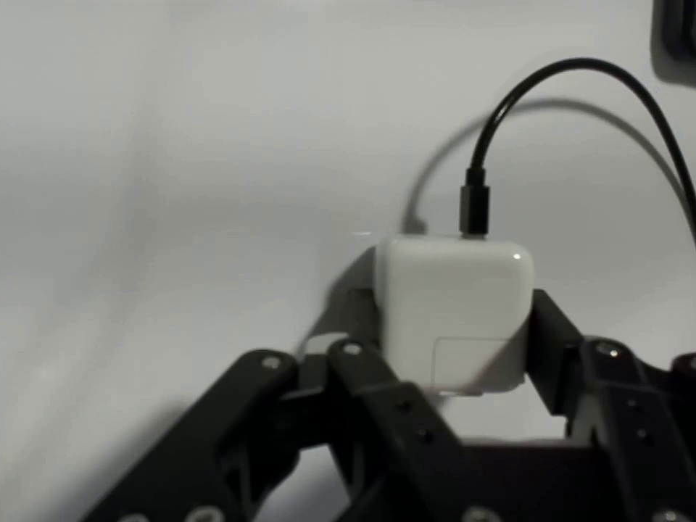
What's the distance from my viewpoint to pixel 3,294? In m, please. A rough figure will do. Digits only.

0.14

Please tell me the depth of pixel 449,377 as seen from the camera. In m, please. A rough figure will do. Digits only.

0.15

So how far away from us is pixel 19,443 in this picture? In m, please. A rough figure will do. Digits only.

0.14

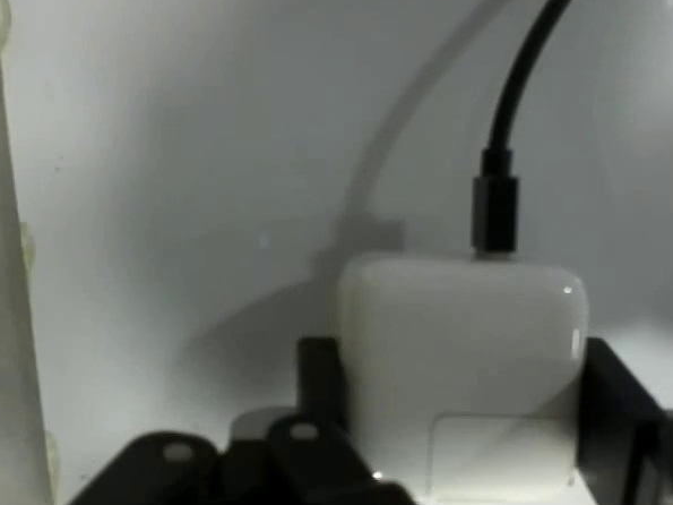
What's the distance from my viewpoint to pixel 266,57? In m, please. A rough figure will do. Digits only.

0.18

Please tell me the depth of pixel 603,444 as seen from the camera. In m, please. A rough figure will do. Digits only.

0.15

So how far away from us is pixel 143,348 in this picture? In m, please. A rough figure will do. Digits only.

0.18

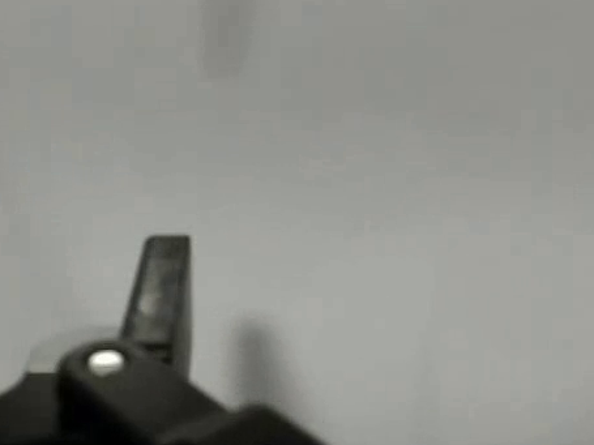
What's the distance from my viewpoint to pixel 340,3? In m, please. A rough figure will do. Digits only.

0.19

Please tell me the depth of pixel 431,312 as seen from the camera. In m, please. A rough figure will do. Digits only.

0.21

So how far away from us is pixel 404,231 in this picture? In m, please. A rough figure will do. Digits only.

0.21

